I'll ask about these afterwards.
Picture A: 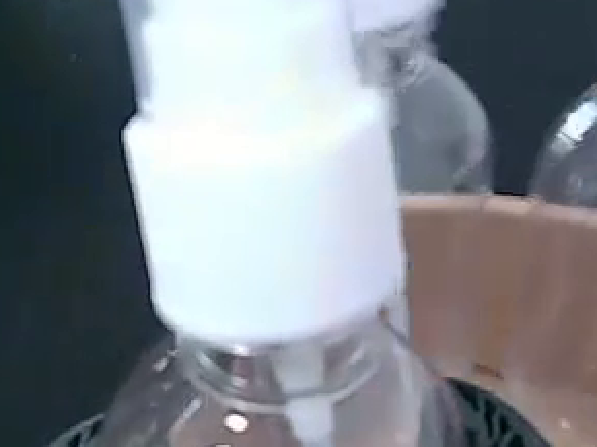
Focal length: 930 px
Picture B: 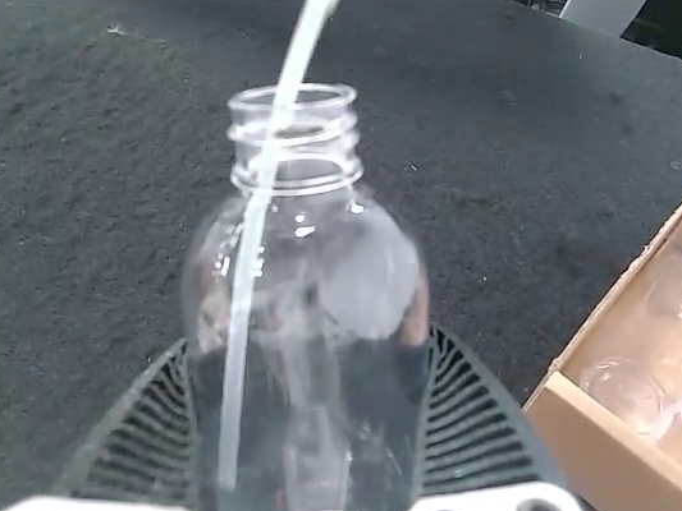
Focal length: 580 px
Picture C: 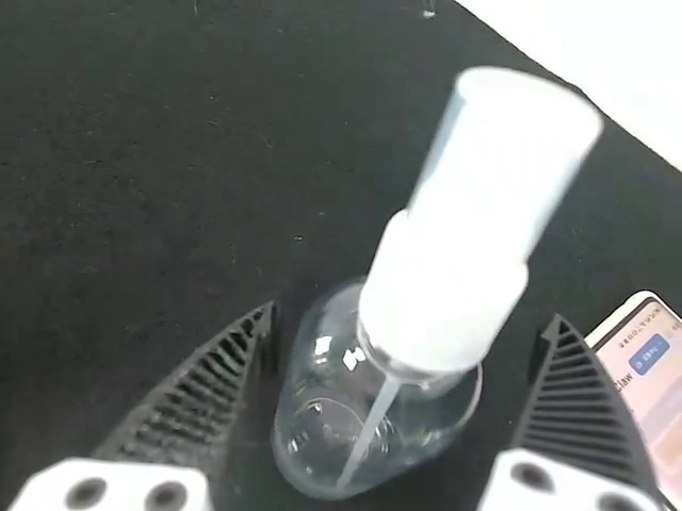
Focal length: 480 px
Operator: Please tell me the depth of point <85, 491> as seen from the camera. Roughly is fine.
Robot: around 7 centimeters
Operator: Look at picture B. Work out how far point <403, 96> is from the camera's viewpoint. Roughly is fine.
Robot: around 37 centimeters
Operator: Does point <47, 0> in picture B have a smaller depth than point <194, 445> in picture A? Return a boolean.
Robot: false
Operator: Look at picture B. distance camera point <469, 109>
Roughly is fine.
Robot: around 36 centimeters
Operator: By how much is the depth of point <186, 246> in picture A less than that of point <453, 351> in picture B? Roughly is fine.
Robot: 5 centimeters
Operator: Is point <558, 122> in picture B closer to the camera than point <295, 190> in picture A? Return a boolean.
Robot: false
